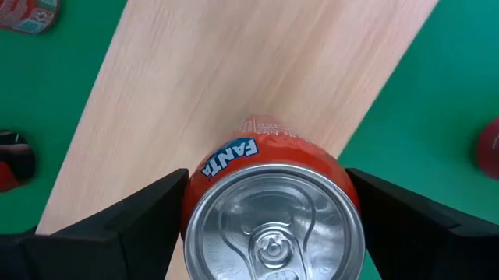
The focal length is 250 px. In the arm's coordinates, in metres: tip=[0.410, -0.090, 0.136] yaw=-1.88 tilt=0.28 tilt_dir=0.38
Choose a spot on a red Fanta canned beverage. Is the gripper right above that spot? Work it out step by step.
Red Fanta canned beverage: pixel (272, 222)
Going straight down, the gripper lands at: (272, 182)
Error right in the image: about 0.003 m
Error up in the image: about -0.002 m
Image right, in the arm's axes = (cos(yaw), sin(yaw)) = (cos(-1.88), sin(-1.88)) = (-0.304, -0.953)
Image up, in the arm's axes = (-sin(yaw), cos(yaw)) = (0.953, -0.304)
Move = error right * image right + error up * image up = 0.003 * (-0.304, -0.953) + (-0.002) * (0.953, -0.304) = (-0.003, -0.002) m
Goal = tip + move = (0.410, -0.090) + (-0.003, -0.002) = (0.407, -0.092) m
Length of the move = sqrt((-0.003)^2 + (-0.002)^2) = 0.004 m
Lined up (within 0.02 m)? 0.004 < 0.02, so yes
